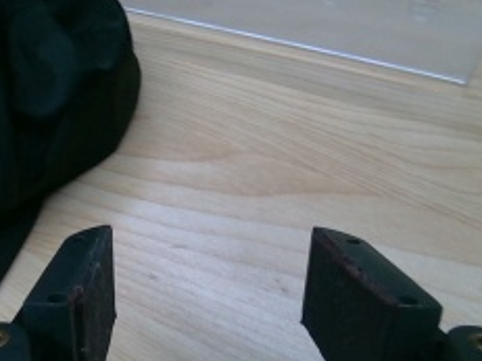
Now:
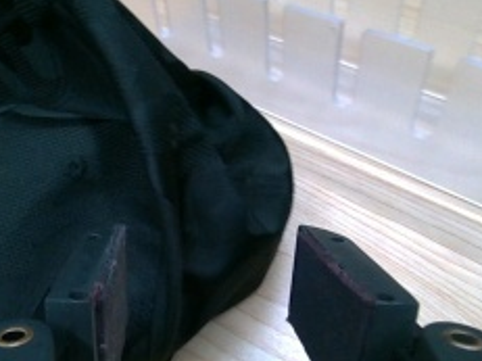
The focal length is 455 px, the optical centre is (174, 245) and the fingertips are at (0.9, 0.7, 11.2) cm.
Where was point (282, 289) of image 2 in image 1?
[147, 146]
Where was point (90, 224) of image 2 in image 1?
out of view
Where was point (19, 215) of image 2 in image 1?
out of view
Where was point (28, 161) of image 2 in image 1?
out of view
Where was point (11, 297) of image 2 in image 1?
out of view
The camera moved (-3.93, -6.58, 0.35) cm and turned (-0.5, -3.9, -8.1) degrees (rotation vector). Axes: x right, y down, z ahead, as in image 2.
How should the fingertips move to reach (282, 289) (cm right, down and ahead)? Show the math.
Match in image 1: (147, 146)
Lens distortion: small
With the camera's turn undone = (147, 146) rotated by (0.5, 3.9, 8.1) degrees = (192, 141)
Shift in y = 141 − 289 = -148 px
Pixels from centre = 141 − 245 = -104 px
Depth = (focal length × move down − pixels from centre × move ahead) ÷ shift = (455 × (-6.58) − (-104) × 0.35) ÷ (-148) = (-2993.9 − (-36.4)) ÷ (-148) = -2957.5 ÷ (-148) = 20.0 cm
Right of the camera = (x − centre x) × depth ÷ focal length = (282 − 174) × 20.0 ÷ 455 = 4.7 cm
Down from the camera = (y − centre y) × depth ÷ focal length = (289 − 245) × 20.0 ÷ 455 = 1.9 cm
Offset = (right, down, depth) − fingertips = (4.7, 1.9, 20.0) − (0.9, 0.7, 11.2) = (3.8, 1.2, 8.8) cm
Would closing now pinch that exact spot? no
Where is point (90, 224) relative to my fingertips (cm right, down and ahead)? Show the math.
Match in image 1: out of view, so can't triangulate
Estimated depth ≈ 16.3 cm
Right of the camera = (x − centre x) × depth ÷ focal length = (90 − 174) × 16.3 ÷ 455 = -3.0 cm
Down from the camera = (y − centre y) × depth ÷ focal length = (224 − 245) × 16.3 ÷ 455 = -0.8 cm
Offset = (right, down, depth) − fingertips = (-3.0, -0.8, 16.3) − (0.9, 0.7, 11.2) = (-3.9, -1.5, 5.1) cm
Would closing now pinch that exact spot? no
